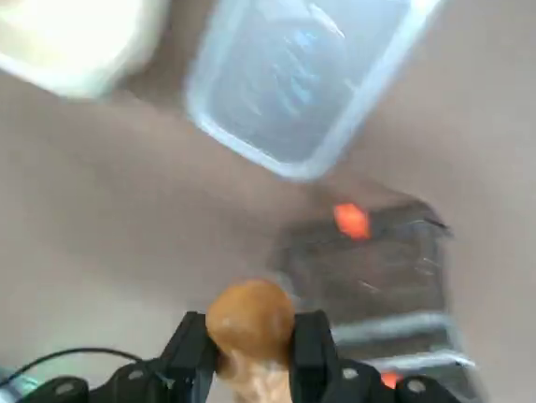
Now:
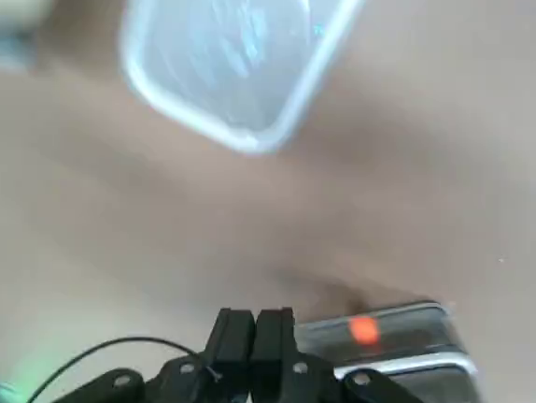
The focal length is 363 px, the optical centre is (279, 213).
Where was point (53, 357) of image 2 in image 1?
[86, 354]
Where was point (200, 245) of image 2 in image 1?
[238, 256]
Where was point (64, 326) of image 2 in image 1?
[101, 326]
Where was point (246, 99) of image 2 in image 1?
[293, 137]
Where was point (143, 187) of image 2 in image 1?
[193, 205]
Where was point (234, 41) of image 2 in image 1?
[287, 91]
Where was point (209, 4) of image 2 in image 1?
[269, 60]
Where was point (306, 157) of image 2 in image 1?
[339, 186]
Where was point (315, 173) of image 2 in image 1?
[344, 199]
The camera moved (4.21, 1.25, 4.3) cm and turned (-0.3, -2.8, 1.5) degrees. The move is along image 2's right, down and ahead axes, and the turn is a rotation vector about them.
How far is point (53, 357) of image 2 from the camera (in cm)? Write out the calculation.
Same point in image 1: (86, 354)
Lens distortion: small
Without the rotation = (86, 354) rotated by (0.3, 2.8, -1.5) degrees = (112, 353)
Disparity in x = 112 − 53 = 59 px
Pixels from centre = 112 − 279 = -167 px
Depth = (focal length × move right − pixels from centre × move ahead) ÷ disparity = (363 × 4.21 − (-167) × 4.3) ÷ 59 = (1528.23 − (-718.1)) ÷ 59 = 2246.33 ÷ 59 = 38.1 cm
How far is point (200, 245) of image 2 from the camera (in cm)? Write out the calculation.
Same point in image 1: (238, 256)
Lens distortion: small
Without the rotation = (238, 256) rotated by (0.3, 2.8, -1.5) degrees = (257, 255)
Disparity in x = 257 − 200 = 57 px
Pixels from centre = 257 − 279 = -22 px
Depth = (focal length × move right − pixels from centre × move ahead) ÷ disparity = (363 × 4.21 − (-22) × 4.3) ÷ 57 = (1528.23 − (-94.6)) ÷ 57 = 1622.83 ÷ 57 = 28.5 cm
